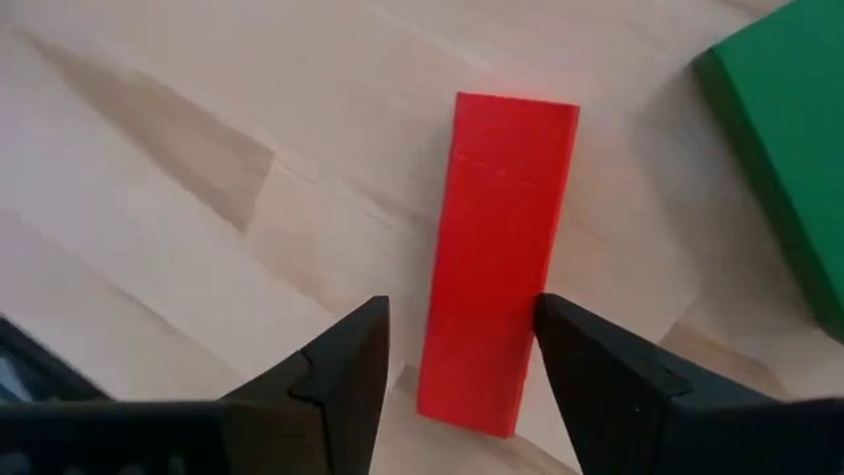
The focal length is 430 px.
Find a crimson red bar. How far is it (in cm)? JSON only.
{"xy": [504, 251], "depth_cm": 10.6}
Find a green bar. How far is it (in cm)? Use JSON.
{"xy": [791, 158], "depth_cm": 9.0}
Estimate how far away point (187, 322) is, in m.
0.161
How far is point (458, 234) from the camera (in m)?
0.108
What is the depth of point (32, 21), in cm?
15.3
